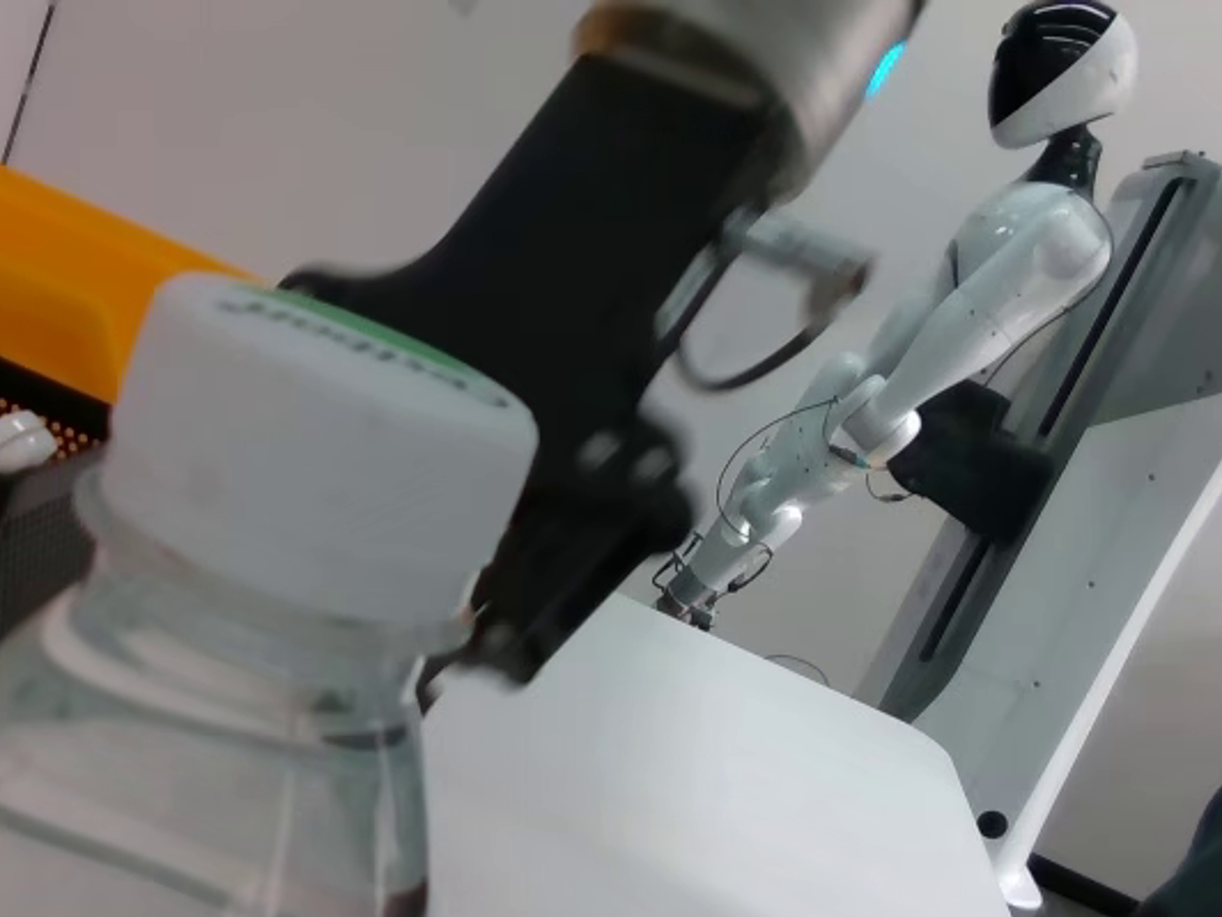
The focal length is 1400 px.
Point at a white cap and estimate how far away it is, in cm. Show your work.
Pixel: (315, 458)
Edge pixels: (125, 385), (503, 527)
Apparent span = sqrt((503 - 125)^2 + (527 - 385)^2) = 404 px
Actual span ≈ 3.0 cm
Distance = focal length * actual span / apparent span = 1400 * 3.0 / 404 = 10.4 cm
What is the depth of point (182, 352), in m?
0.099
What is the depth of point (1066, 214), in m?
1.722
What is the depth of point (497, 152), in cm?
76.3
